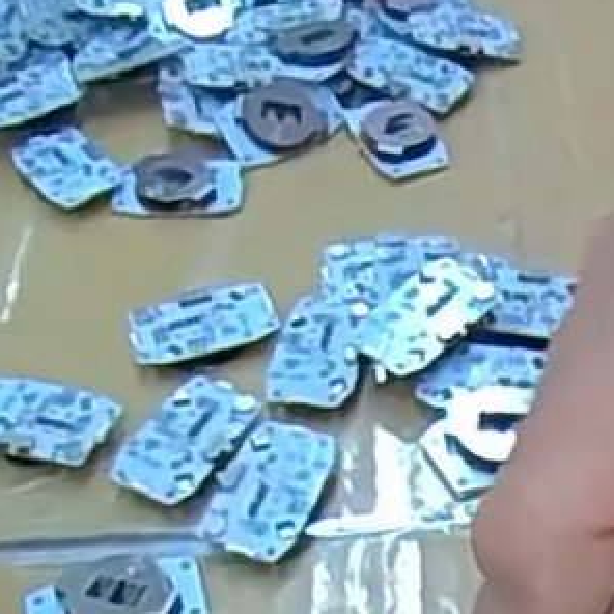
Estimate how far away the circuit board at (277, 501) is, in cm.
25.7
